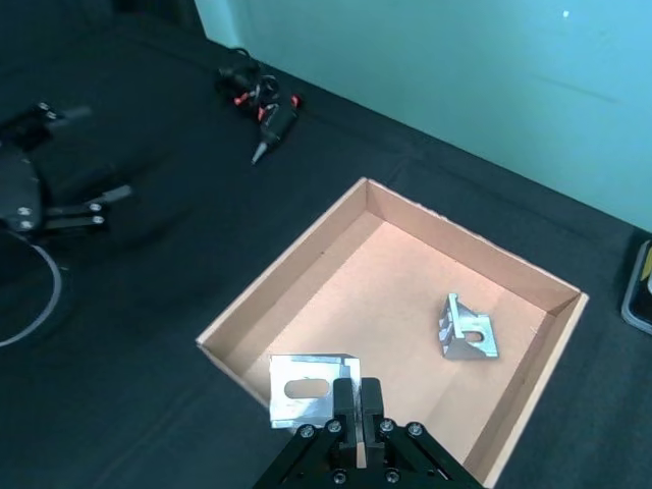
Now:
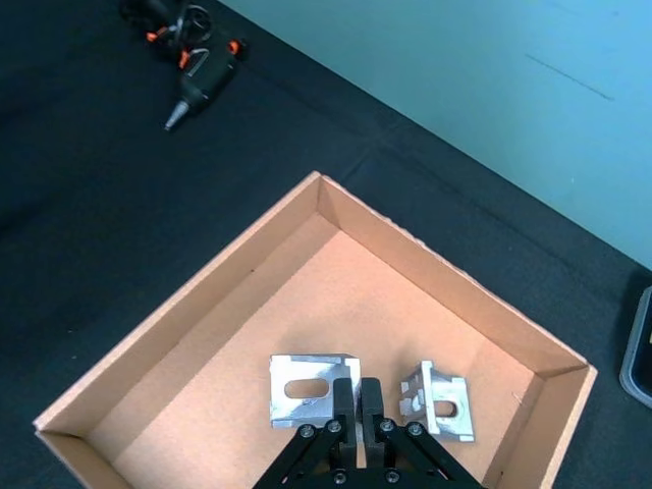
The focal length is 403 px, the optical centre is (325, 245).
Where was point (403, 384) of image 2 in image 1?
[440, 321]
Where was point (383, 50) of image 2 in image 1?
[414, 87]
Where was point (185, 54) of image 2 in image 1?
[261, 110]
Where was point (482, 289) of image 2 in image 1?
[493, 247]
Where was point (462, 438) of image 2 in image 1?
[488, 354]
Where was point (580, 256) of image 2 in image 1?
[584, 225]
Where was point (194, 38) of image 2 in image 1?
[267, 98]
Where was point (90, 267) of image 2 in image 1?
[211, 258]
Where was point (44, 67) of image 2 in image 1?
[166, 132]
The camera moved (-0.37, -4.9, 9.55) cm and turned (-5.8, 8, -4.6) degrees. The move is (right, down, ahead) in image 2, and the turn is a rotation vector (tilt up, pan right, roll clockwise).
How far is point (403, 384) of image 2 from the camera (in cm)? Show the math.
In image 1: (440, 321)
Lens distortion: small
Without the rotation = (440, 321) rotated by (5.8, -8, 4.6) degrees = (375, 284)
Parallax in y = 284 - 384 = -100 px
Pixels from centre = 284 - 245 = 39 px
Depth = (focal length * move down - pixels from centre * move ahead) / parallax = (403 * (-4.9) - 39 * 9.55) / (-100) = (-1974.7 - 372.45) / (-100) = -2347.15 / (-100) = 23.5 cm
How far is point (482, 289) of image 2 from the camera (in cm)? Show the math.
In image 1: (493, 247)
Lens distortion: small
Without the rotation = (493, 247) rotated by (5.8, -8, 4.6) degrees = (432, 218)
Parallax in y = 218 - 289 = -71 px
Pixels from centre = 218 - 245 = -27 px
Depth = (focal length * move down - pixels from centre * move ahead) / parallax = (403 * (-4.9) - (-27) * 9.55) / (-71) = (-1974.7 - (-257.85)) / (-71) = -1716.85 / (-71) = 24.2 cm
